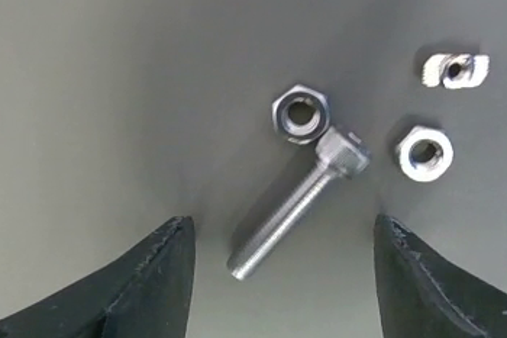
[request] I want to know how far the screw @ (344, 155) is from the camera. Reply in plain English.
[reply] Somewhere near 14.2 centimeters.
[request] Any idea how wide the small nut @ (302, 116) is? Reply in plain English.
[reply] About 1.4 centimeters, judging by the image.
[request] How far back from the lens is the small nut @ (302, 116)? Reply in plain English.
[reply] It's 14.3 centimeters away.
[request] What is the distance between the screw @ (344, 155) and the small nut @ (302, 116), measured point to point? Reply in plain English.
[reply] Straight line: 1.4 centimeters.
